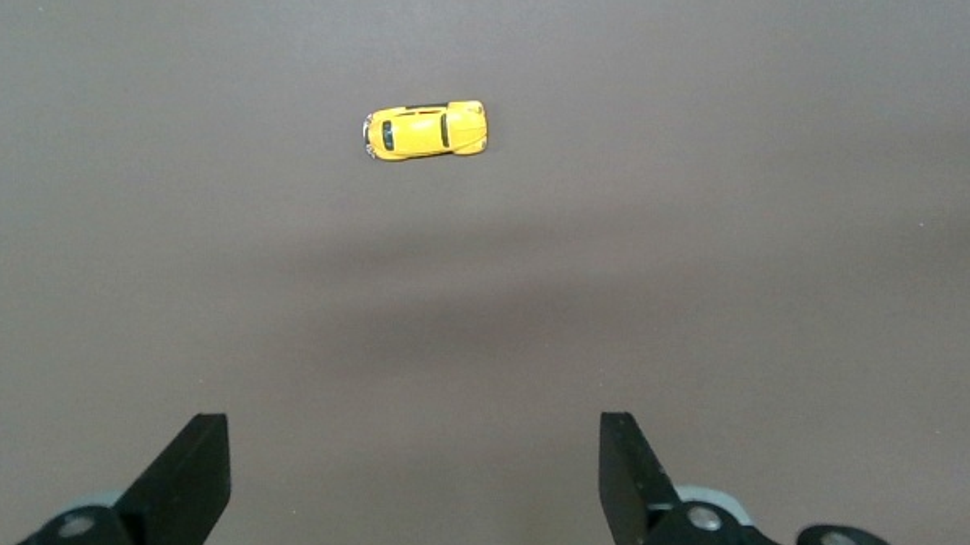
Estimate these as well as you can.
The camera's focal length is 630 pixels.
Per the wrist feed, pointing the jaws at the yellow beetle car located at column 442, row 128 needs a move up.
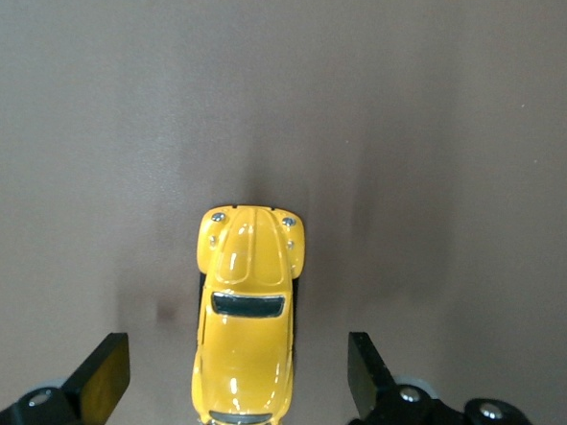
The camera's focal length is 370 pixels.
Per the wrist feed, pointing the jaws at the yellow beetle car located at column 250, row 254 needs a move up.
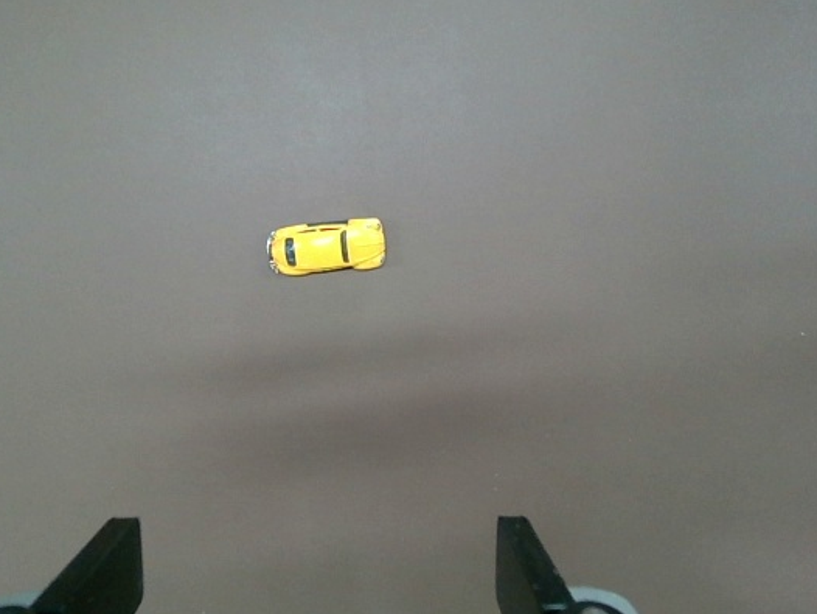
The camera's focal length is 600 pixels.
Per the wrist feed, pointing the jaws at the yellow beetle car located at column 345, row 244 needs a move up.
